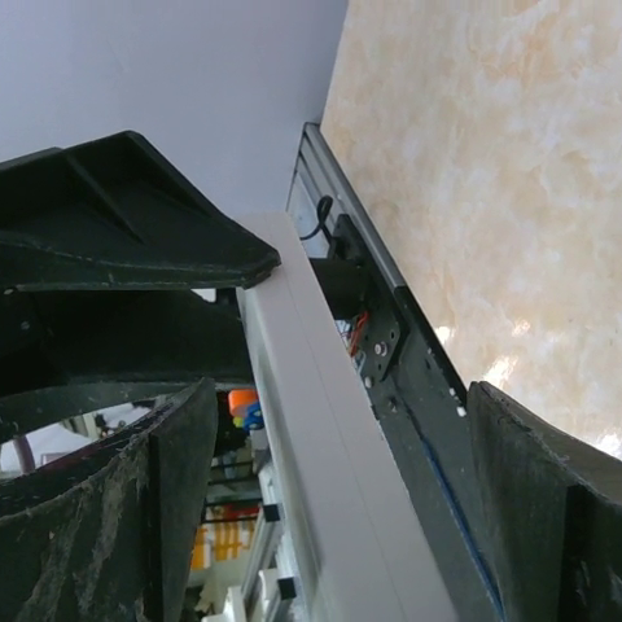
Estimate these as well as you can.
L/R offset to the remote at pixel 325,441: 0.2 cm left.
